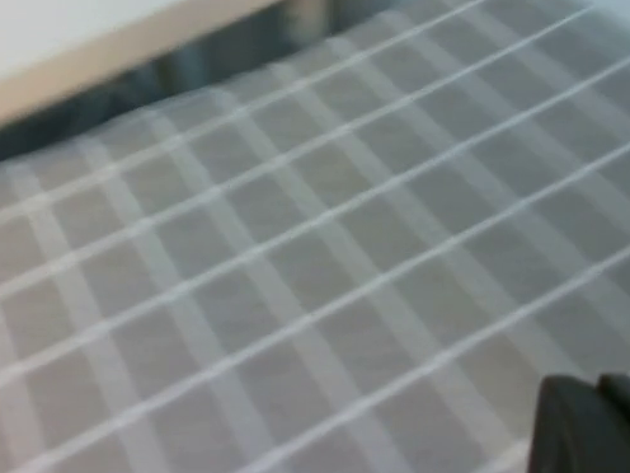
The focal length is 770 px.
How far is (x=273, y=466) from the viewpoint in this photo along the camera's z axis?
29.1 cm

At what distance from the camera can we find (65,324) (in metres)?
0.338

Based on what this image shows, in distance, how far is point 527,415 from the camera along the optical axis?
11.79 inches

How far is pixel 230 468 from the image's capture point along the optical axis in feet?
0.957

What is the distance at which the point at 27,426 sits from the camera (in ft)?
1.011

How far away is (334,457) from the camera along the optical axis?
0.957 ft
